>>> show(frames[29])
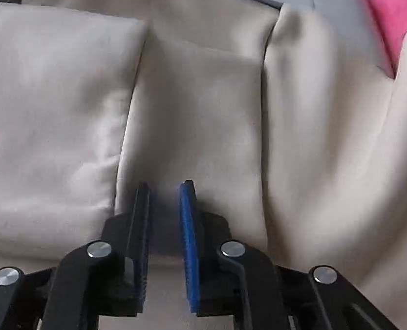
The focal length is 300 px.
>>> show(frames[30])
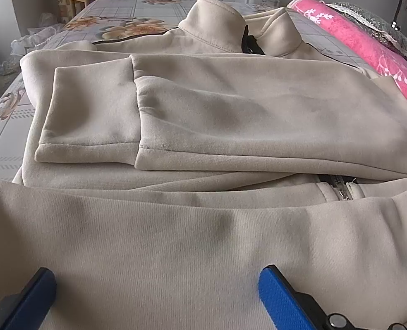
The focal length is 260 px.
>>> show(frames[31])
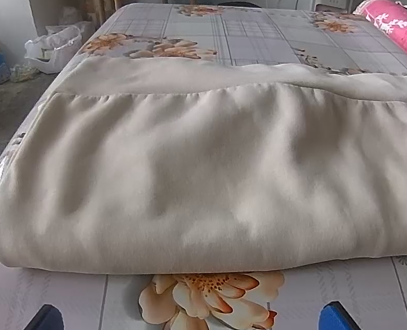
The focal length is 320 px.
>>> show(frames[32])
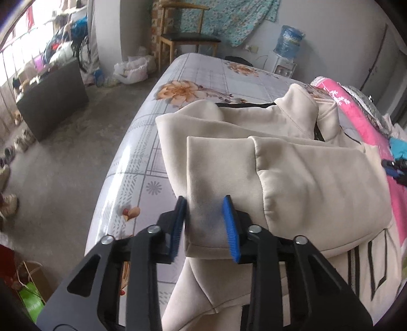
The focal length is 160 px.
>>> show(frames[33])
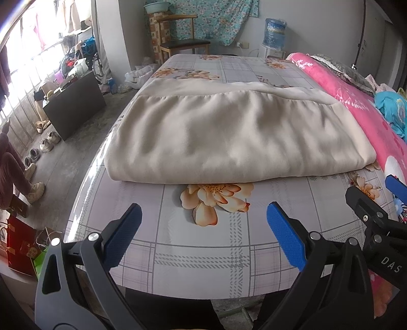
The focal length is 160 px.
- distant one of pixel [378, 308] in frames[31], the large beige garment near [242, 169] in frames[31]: large beige garment near [242, 169] in frames[31]
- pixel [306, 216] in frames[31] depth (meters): 0.194
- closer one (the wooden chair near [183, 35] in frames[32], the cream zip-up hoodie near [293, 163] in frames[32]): cream zip-up hoodie
